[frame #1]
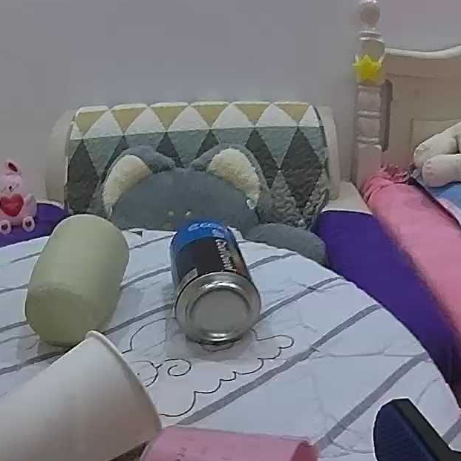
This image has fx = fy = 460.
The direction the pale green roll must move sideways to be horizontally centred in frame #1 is right.
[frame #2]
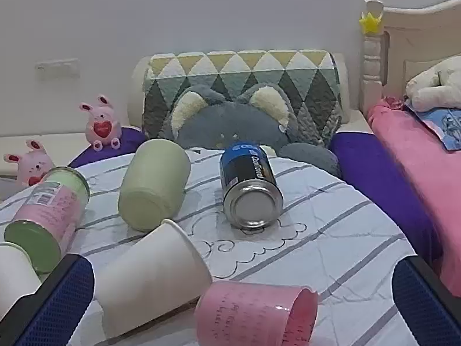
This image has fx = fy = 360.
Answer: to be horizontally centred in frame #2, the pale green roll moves right.
